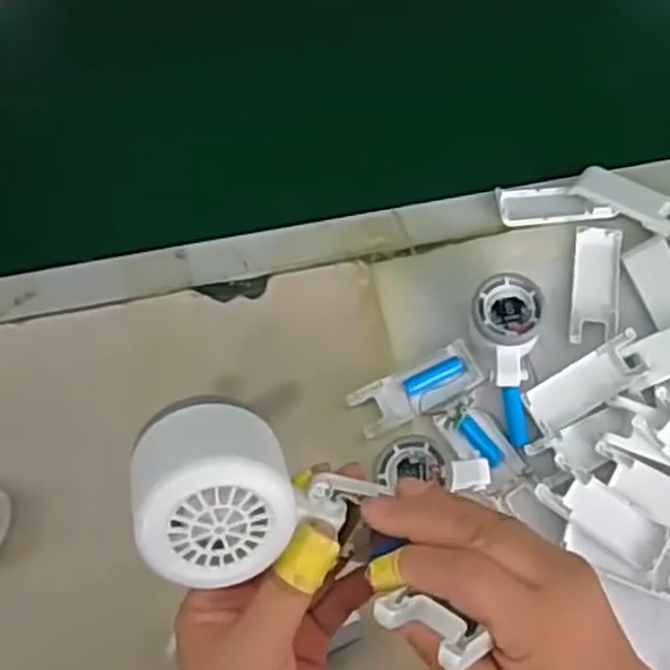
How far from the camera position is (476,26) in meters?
0.93

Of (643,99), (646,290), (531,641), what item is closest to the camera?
(531,641)

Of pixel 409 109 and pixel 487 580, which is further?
pixel 409 109

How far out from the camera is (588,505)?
23.75 inches

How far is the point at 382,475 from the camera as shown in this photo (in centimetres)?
60.4

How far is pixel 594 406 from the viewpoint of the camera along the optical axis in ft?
2.09

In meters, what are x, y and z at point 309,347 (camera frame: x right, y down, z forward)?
(-0.019, 0.011, 0.693)

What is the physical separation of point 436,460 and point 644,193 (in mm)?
292

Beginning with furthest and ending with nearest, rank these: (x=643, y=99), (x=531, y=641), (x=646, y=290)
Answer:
(x=643, y=99)
(x=646, y=290)
(x=531, y=641)

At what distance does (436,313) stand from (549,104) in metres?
0.37

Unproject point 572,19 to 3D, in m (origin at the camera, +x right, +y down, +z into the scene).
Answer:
(0.259, -0.342, 0.896)

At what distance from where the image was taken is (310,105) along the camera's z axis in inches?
37.82

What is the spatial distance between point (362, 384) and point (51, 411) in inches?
9.60

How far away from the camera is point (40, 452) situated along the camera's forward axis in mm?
681

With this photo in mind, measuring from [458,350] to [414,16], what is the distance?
1.484 feet

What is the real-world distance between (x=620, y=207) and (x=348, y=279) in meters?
0.24

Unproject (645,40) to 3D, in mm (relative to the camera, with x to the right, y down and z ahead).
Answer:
(333, -315, 870)

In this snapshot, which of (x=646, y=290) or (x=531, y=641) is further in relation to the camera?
(x=646, y=290)

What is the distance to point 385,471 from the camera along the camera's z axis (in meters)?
0.60

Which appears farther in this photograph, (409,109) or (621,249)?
(409,109)

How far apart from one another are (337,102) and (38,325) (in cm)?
43.2

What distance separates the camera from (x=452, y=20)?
3.051ft

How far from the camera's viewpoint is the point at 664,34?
33.90 inches
